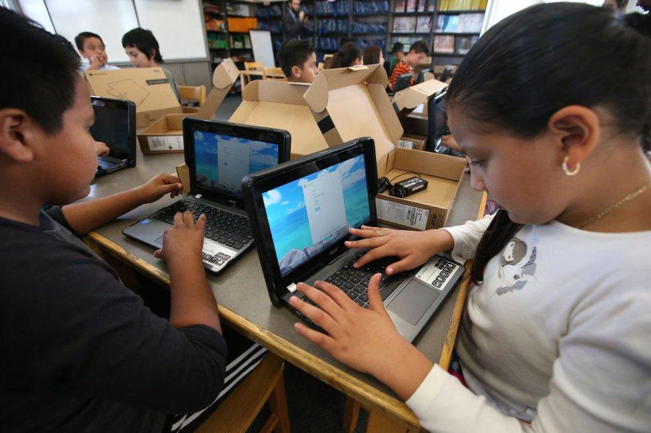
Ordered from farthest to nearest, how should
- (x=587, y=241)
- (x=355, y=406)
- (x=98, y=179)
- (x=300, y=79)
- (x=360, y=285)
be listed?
(x=300, y=79) > (x=98, y=179) > (x=355, y=406) > (x=360, y=285) > (x=587, y=241)

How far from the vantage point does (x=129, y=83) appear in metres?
1.88

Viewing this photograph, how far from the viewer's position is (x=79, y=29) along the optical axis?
4.13 meters

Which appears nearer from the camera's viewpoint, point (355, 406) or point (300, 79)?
point (355, 406)

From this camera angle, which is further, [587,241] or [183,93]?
[183,93]

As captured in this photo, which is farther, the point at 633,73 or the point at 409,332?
the point at 409,332

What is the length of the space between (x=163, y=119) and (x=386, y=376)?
174 centimetres

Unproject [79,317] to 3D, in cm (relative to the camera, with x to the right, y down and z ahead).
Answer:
(-32, 13, 40)

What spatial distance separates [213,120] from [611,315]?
3.22ft

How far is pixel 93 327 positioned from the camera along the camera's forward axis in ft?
1.32

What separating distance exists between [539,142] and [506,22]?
18 centimetres

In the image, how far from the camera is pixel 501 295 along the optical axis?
0.56m

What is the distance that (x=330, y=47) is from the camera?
6.19m

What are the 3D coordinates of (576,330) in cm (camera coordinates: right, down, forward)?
(35, 16, 42)

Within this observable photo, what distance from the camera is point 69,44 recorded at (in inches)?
24.2

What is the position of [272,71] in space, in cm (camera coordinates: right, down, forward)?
(-77, -211, 436)

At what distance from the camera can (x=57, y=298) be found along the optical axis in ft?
1.28

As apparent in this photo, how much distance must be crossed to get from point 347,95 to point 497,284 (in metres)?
0.87

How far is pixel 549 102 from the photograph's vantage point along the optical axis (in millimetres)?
384

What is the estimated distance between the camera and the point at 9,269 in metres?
0.38

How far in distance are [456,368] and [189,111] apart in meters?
2.09

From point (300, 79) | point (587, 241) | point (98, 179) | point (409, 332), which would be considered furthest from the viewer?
point (300, 79)

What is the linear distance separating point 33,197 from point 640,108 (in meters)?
0.91
